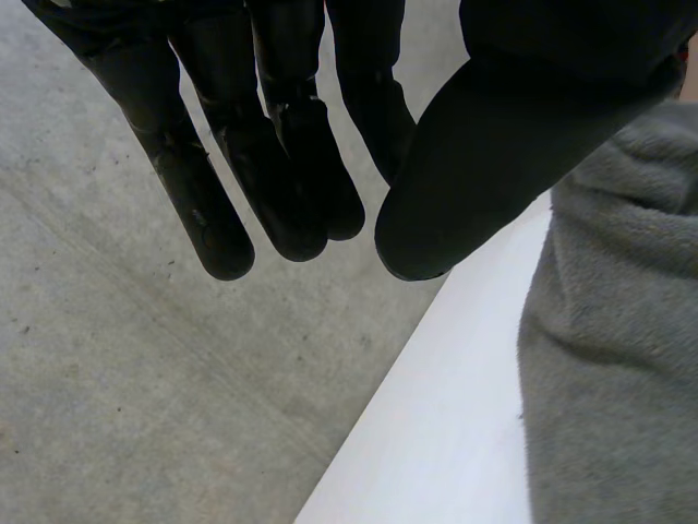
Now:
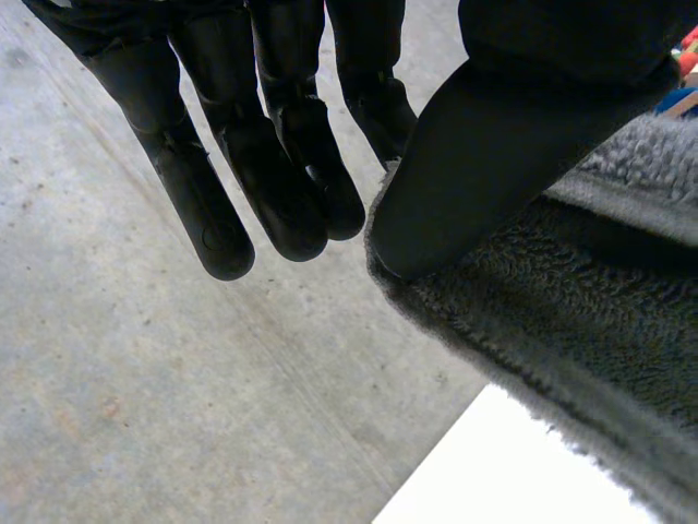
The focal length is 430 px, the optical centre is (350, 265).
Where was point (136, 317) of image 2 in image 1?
[10, 326]
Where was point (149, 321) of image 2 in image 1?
[28, 328]
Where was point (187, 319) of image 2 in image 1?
[76, 319]
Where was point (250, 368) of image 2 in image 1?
[160, 362]
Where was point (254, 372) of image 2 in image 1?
[166, 366]
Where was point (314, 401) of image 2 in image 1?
[237, 384]
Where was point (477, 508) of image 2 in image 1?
[411, 461]
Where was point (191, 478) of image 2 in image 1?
[108, 492]
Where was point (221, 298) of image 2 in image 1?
[114, 290]
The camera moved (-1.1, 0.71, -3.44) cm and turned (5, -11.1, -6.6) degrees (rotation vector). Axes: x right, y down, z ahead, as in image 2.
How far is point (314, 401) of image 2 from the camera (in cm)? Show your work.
In image 1: (237, 384)
Lens distortion: small
Without the rotation = (237, 384) rotated by (-5, 11.1, 6.6) degrees = (306, 412)
Disparity in y = 412 − 401 = 11 px
Pixels from centre = 412 − 265 = 147 px
Depth = (focal length × move down − pixels from centre × move ahead) ÷ disparity = (430 × 0.71 − 147 × (-3.44)) ÷ 11 = (305.3 − (-505.68)) ÷ 11 = 810.98 ÷ 11 = 73.7 cm
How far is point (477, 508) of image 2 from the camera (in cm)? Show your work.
In image 1: (411, 461)
Lens distortion: small
Without the rotation = (411, 461) rotated by (-5, 11.1, 6.6) degrees = (477, 530)
Disparity in y = 530 − 508 = 22 px
Pixels from centre = 530 − 265 = 265 px
Depth = (focal length × move down − pixels from centre × move ahead) ÷ disparity = (430 × 0.71 − 265 × (-3.44)) ÷ 22 = (305.3 − (-911.6)) ÷ 22 = 1216.9 ÷ 22 = 55.3 cm
